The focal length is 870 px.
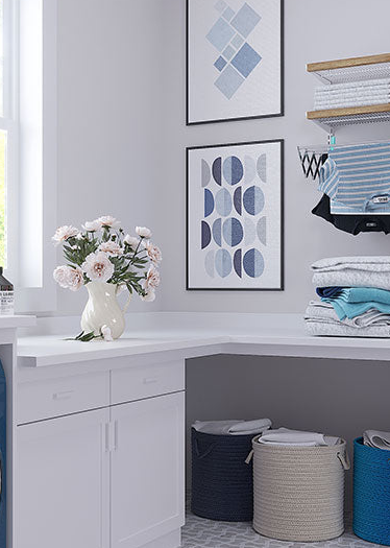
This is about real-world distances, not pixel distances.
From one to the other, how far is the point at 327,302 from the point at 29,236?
1202mm

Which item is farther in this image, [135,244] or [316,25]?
[316,25]

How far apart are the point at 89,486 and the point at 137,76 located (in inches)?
85.5

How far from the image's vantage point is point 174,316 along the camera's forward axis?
4.25 meters

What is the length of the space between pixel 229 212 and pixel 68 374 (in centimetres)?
174

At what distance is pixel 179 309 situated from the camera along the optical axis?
4.27 metres

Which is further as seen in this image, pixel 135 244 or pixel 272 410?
pixel 272 410

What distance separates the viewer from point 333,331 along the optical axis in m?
3.35

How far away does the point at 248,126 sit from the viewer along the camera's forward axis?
412 centimetres

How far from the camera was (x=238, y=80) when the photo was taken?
415cm

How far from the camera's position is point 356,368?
387 centimetres

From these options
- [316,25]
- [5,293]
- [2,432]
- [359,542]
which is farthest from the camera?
[316,25]

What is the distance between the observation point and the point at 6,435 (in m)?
2.29

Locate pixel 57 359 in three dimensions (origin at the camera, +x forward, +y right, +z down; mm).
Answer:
(2441, -388, 242)

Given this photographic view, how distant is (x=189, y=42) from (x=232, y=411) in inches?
69.6

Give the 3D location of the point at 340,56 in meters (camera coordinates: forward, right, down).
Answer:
(3.93, 0.62, -0.93)

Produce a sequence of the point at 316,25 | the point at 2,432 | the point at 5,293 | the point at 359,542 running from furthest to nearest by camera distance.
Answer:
the point at 316,25 > the point at 359,542 > the point at 5,293 > the point at 2,432

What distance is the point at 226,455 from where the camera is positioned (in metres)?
3.63

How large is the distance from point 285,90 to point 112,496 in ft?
6.81

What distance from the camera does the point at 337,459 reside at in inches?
135

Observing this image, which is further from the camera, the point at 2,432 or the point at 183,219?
the point at 183,219

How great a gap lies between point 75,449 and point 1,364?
0.49 metres

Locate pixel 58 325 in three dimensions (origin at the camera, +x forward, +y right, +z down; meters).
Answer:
(3.52, -0.55, 0.21)
